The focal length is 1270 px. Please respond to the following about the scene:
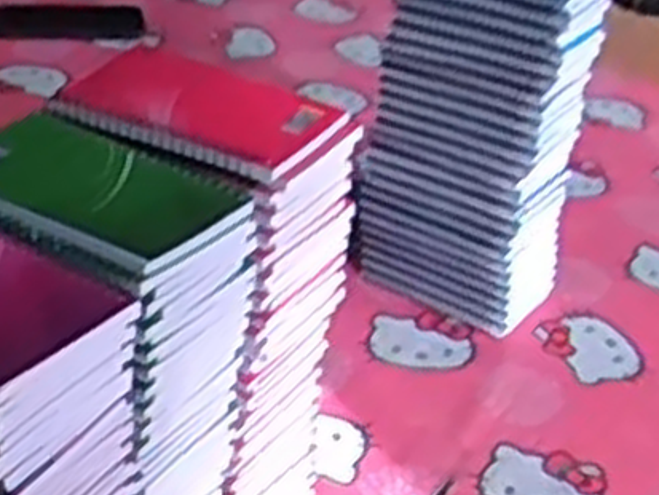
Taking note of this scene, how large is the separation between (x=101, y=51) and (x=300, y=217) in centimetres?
84.1

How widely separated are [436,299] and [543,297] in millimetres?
88

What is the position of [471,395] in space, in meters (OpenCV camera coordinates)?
(0.104, 0.109, 0.946)

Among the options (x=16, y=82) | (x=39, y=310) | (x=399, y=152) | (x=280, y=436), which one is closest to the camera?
(x=39, y=310)

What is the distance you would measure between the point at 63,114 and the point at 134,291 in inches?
5.95

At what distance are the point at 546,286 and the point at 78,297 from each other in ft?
2.00

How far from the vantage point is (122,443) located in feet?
1.80

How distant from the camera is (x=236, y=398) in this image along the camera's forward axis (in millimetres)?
653

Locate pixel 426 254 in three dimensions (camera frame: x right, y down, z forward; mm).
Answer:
(76, 6, 1004)

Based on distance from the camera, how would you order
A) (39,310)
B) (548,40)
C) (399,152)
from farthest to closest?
(399,152) > (548,40) > (39,310)

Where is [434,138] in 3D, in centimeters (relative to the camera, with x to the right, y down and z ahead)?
(7.9, -8.2, 96.6)

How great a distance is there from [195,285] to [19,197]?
0.09m

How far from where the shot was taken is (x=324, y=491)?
0.83 meters

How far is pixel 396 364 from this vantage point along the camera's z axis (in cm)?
97.3

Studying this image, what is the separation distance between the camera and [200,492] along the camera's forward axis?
654mm

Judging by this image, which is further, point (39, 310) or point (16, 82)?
point (16, 82)

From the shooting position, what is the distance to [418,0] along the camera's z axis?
0.94 metres

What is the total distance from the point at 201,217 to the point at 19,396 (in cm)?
13.2

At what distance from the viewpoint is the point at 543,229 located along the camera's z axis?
1010 millimetres

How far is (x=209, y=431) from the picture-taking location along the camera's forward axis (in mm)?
639

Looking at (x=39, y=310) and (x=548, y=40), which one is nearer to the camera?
(x=39, y=310)

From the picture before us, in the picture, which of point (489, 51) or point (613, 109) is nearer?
point (489, 51)

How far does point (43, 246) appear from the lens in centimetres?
53.5
